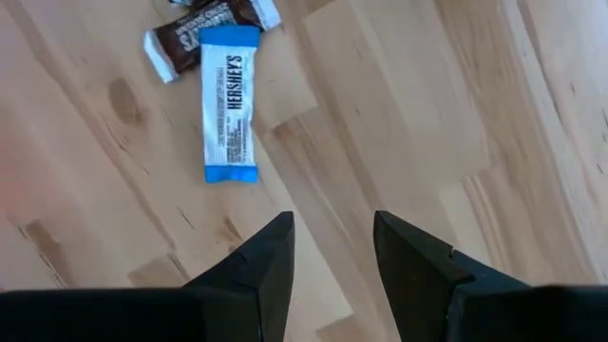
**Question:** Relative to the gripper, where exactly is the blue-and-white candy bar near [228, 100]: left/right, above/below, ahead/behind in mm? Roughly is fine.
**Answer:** Should be 58 millimetres to the left, 32 millimetres up and 88 millimetres forward.

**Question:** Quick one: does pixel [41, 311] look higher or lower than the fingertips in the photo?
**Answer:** In the photo, pixel [41, 311] appears lower than the fingertips.

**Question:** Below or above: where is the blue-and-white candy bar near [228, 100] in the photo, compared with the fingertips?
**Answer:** In the photo, the blue-and-white candy bar near [228, 100] is above the fingertips.

